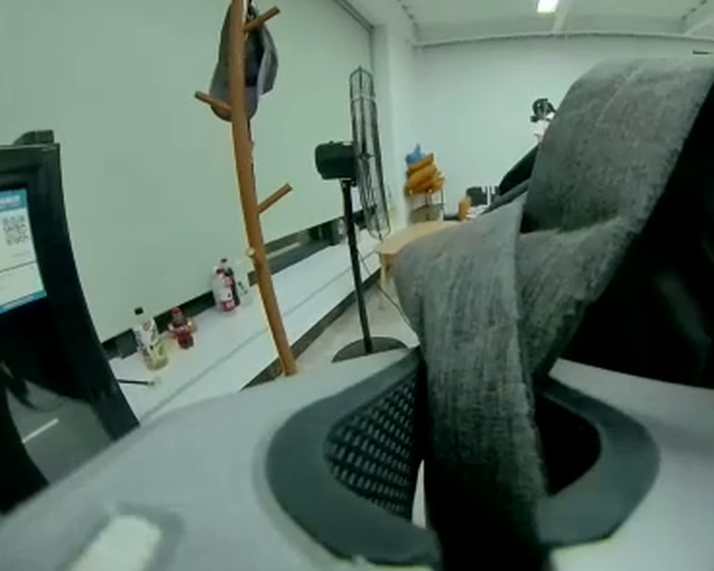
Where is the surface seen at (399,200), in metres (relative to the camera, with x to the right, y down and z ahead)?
(0.449, -0.937, 3.147)

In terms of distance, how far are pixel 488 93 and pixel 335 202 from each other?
249.9cm

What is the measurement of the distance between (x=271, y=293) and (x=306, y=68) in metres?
1.92

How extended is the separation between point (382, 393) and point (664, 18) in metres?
4.75

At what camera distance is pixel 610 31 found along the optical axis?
5.604 ft

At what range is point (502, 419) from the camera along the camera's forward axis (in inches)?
3.23

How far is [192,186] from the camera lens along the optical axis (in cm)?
132.2

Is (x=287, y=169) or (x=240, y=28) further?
(x=287, y=169)

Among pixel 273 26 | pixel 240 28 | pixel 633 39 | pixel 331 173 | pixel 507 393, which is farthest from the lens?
pixel 633 39

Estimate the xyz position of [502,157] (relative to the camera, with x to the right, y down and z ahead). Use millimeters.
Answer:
(1802, -1593, 3130)

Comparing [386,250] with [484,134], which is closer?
[386,250]

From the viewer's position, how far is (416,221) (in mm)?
3694

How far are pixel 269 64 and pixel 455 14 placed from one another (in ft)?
11.47

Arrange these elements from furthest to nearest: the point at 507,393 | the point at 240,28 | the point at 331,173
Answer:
the point at 331,173 → the point at 240,28 → the point at 507,393

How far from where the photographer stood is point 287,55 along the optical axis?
1.63 meters

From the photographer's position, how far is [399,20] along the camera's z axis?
248.5 centimetres

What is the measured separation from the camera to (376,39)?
2.48 meters

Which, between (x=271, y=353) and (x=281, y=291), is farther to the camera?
(x=281, y=291)

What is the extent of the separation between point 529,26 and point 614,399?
169.55 inches

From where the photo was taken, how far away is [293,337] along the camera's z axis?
5.786ft

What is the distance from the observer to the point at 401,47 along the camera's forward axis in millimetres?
2714

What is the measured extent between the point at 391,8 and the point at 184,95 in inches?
101.98

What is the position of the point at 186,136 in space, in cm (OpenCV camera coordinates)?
(-83.0, -62.5, 123.2)
